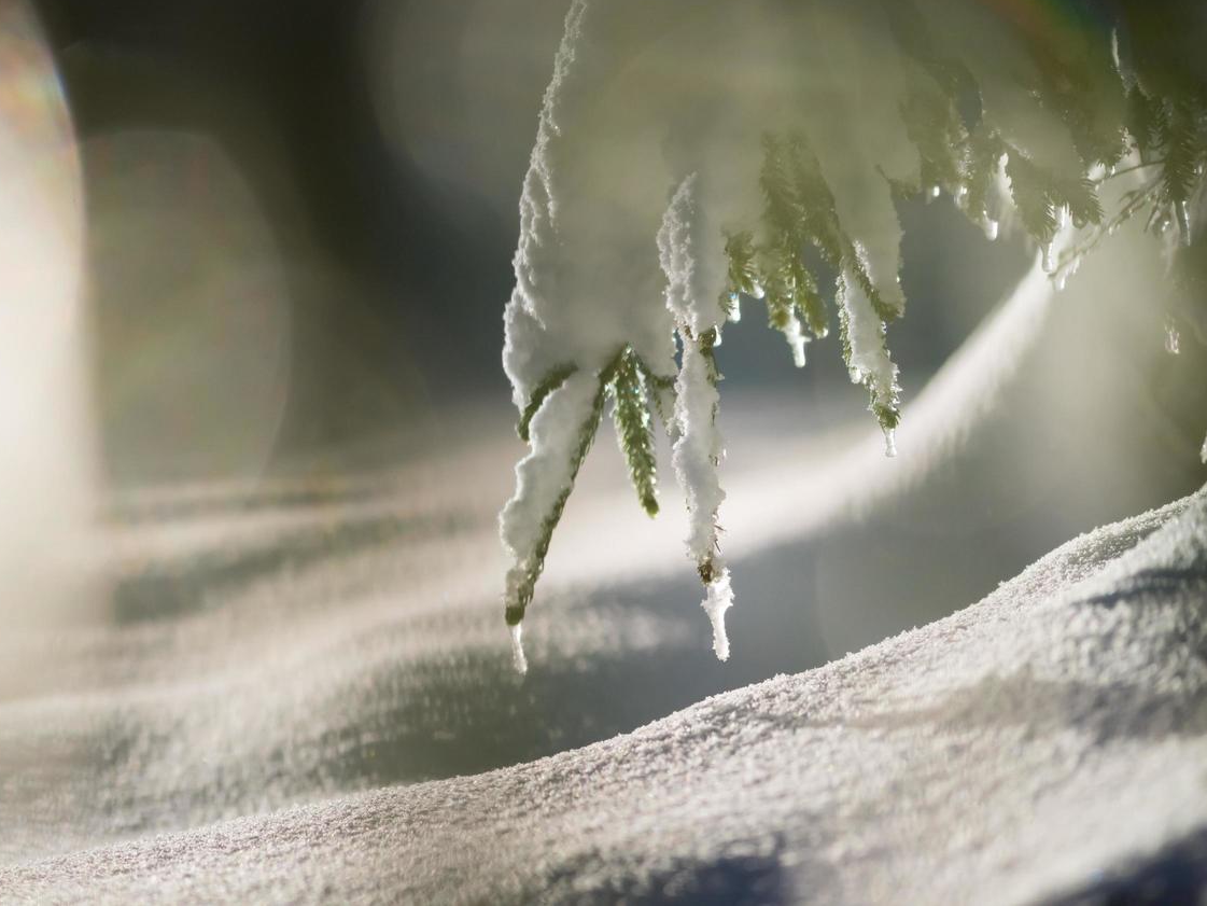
How wide must the gripper open to fit around the drooping snow tip at pixel column 547, row 481? Answer: 18 millimeters
The evergreen branch at pixel column 552, row 520 length? Answer: 85 millimeters
